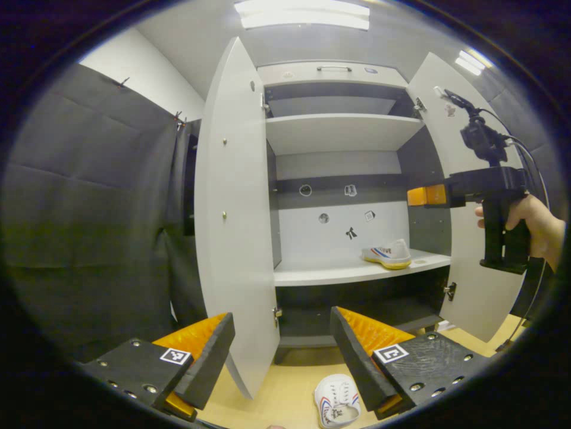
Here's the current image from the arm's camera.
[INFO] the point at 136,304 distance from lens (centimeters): 56.2
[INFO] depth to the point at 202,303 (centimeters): 62.5
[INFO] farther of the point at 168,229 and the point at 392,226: point at 168,229
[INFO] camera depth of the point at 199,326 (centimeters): 10.8
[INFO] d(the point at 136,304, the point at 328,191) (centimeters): 98.9
